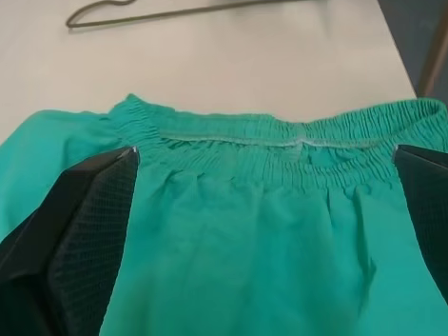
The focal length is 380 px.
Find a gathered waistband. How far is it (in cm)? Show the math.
Pixel: (418, 122)
Endpoints: (124, 140), (446, 144)
Apparent size = √((446 - 124)² + (144 - 140)²) = 322 px
Actual size ≈ 19.5 cm
Depth = focal length · actual size / apparent size = 380 · 19.5 / 322 = 23.0 cm
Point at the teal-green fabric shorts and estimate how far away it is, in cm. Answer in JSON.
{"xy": [270, 241], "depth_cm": 19.8}
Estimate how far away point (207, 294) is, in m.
0.172
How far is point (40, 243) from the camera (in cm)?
6.1
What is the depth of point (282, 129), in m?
0.253
